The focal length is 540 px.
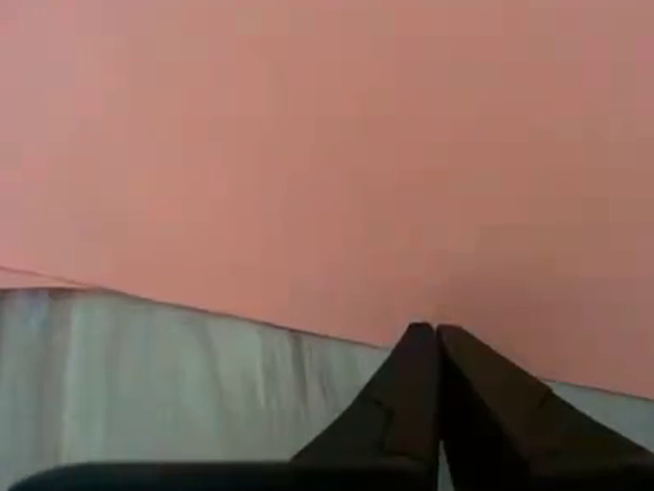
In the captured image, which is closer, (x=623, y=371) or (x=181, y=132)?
(x=623, y=371)

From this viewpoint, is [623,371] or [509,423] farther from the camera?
[623,371]

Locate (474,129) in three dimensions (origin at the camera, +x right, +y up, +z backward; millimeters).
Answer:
(36, 28, -128)

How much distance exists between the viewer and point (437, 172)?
125mm

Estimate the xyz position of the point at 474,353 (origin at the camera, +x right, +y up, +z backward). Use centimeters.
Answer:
(2.4, -1.8, -8.7)

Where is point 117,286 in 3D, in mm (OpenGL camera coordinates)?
(-43, -9, -119)

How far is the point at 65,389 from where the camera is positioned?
108mm

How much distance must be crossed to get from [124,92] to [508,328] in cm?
10.6

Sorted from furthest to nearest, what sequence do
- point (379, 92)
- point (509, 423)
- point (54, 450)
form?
point (379, 92) → point (54, 450) → point (509, 423)

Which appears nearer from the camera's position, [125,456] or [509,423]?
[509,423]

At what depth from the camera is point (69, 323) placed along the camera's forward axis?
114 mm

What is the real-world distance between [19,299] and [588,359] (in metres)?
0.117

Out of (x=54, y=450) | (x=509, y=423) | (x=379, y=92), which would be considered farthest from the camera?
(x=379, y=92)

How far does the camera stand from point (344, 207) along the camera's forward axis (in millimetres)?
125

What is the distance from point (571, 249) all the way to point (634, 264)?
0.014 meters

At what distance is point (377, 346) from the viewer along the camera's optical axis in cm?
11.3

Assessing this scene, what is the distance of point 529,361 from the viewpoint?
109 millimetres

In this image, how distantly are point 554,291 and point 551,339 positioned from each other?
11 mm

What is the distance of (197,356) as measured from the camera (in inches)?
4.40

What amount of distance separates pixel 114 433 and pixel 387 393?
0.194 feet

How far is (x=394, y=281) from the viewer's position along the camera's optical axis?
4.64 inches

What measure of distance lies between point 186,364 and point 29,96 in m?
0.080

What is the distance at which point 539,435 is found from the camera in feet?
0.198
